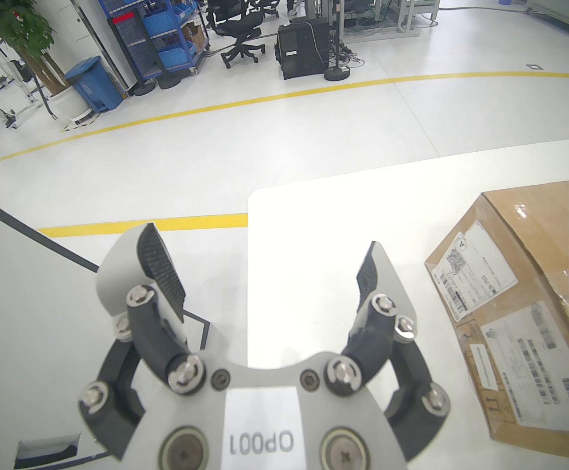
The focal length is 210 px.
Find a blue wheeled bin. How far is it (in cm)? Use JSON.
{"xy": [94, 85], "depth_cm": 232.4}
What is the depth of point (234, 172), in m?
1.52
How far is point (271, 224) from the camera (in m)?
0.44
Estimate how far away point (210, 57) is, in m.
3.06
